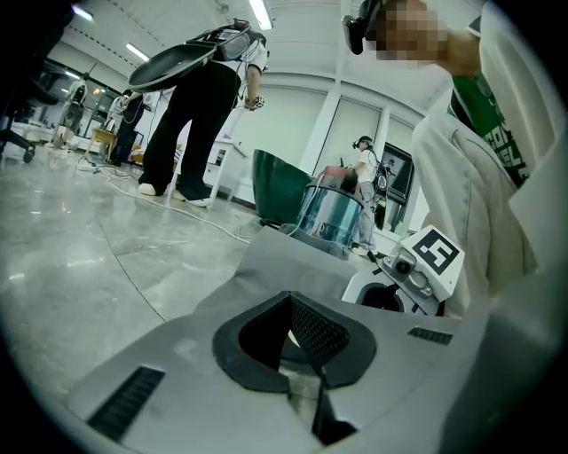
How far off is pixel [256, 135] from whoever took this picture? Answer in m.
2.09
From the camera's point of view, is pixel [227, 164] or pixel [256, 137] farther away?
pixel [256, 137]
Looking at this photo, what's the depth of pixel [265, 126]? Answer in m.
2.06
depth check: pixel [303, 144] beyond pixel [226, 162]? Reply YES or NO.
YES
Distance of pixel [232, 191] from the lens? Answer in m.
1.97
what is distance between pixel [227, 164] and pixel [232, 191]
Answer in m.
0.46
What is the distance between pixel [265, 126] and pixel [256, 137], measured point to point? Answer in m.
0.28
